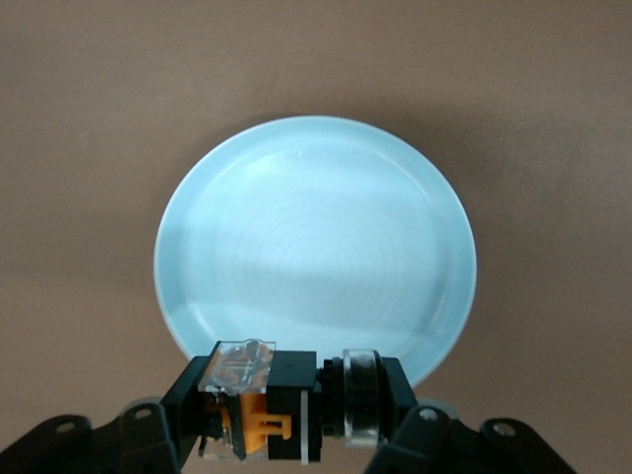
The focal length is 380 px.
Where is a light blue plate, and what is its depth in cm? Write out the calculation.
Position in the image: (314, 234)
Edges: (160, 225), (475, 262)
Size in pixels = sqrt((475 - 160)**2 + (262 - 225)**2) = 317 px
Real size ~ 17.9 cm
Depth = focal length * real size / size in pixels = 380 * 17.9 / 317 = 21.5 cm
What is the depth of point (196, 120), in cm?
21.4
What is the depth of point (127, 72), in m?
0.208
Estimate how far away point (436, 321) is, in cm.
23.5
